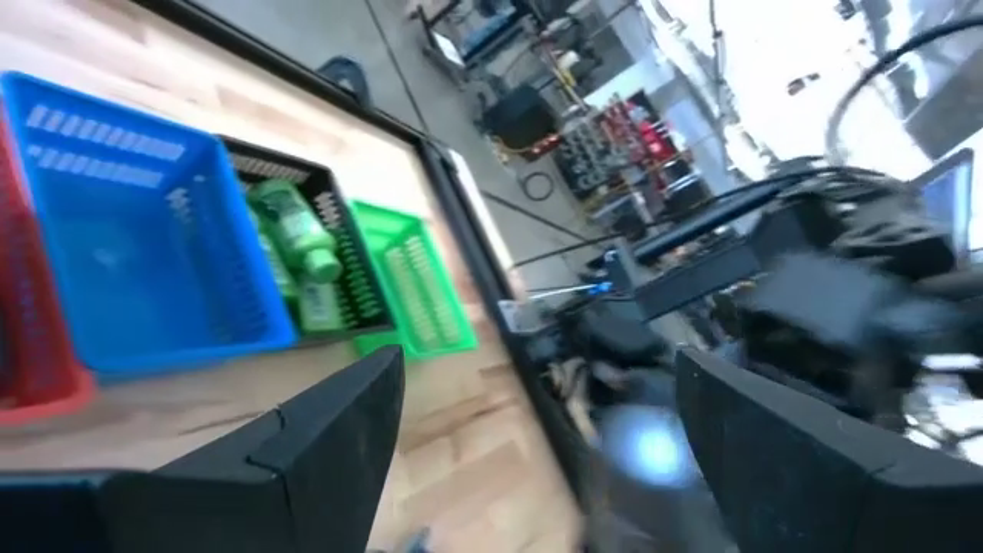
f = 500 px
Which way should the red basket @ 46,381 slide to reach the farther side edge of the photo, right or left?
1) right 2) left
Answer: 1) right
If this photo were rotated 360 degrees, which side would the black basket @ 261,163 be on, right or left?
1) right 2) left
Answer: 2) left
